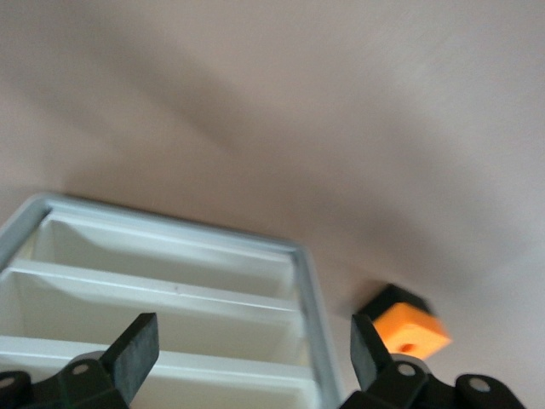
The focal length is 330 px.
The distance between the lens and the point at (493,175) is 35.1 centimetres.
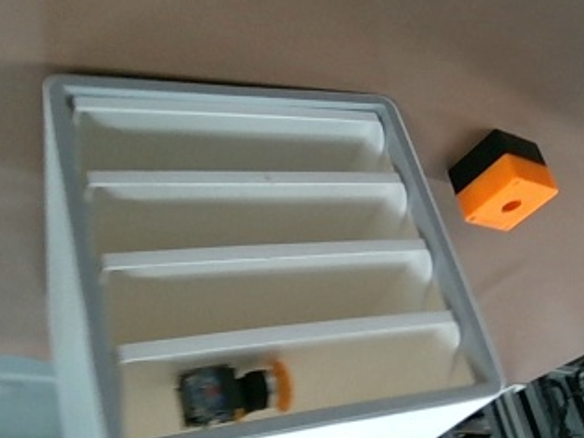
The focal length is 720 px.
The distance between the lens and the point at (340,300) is 56.7 centimetres.
